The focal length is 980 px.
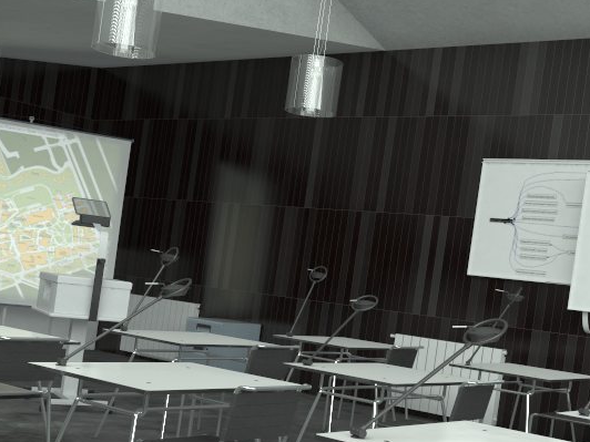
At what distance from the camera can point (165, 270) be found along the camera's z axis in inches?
416

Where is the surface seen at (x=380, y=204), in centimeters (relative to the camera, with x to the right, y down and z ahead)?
(78, -15, 893)

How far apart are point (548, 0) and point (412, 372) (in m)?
3.67

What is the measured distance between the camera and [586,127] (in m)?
7.79

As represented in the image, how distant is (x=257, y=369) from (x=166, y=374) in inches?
67.2

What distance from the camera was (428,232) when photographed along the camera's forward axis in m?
8.56

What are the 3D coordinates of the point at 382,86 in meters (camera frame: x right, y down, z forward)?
(0.80, -1.23, 9.12)

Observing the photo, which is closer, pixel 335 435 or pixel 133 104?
pixel 335 435

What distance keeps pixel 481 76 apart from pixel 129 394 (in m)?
5.38

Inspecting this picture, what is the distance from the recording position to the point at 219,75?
34.4 feet

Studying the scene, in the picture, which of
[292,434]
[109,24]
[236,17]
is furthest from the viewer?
[236,17]

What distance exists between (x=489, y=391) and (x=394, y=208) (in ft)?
13.1

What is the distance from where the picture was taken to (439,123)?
866 cm

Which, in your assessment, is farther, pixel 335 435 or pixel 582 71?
pixel 582 71

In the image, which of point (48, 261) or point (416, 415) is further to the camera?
point (48, 261)

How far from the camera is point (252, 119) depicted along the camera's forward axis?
10.1 meters

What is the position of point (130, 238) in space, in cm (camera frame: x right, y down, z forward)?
(-182, 20, 1100)

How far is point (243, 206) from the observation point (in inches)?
393

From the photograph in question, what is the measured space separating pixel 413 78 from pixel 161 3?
3.77 m

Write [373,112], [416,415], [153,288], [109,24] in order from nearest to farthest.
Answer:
[109,24]
[416,415]
[373,112]
[153,288]

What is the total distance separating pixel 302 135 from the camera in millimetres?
9636

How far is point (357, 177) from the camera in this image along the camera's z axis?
9.14 m

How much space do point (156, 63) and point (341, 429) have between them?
5349mm
